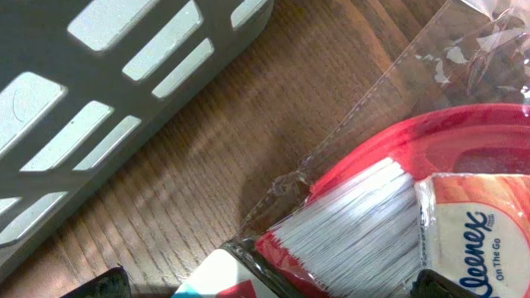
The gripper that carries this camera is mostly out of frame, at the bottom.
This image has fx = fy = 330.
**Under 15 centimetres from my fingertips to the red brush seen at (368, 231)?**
Yep

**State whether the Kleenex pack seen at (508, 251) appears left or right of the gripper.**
I'd say right.

